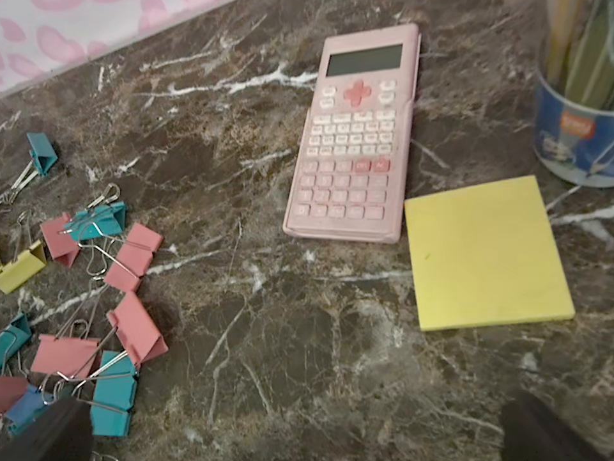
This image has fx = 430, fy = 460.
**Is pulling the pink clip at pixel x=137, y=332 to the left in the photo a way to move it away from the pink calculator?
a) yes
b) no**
a)

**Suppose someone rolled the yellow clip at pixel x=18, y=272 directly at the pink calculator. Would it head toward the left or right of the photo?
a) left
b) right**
b)

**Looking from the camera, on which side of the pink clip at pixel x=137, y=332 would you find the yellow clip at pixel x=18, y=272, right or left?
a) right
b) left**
b)

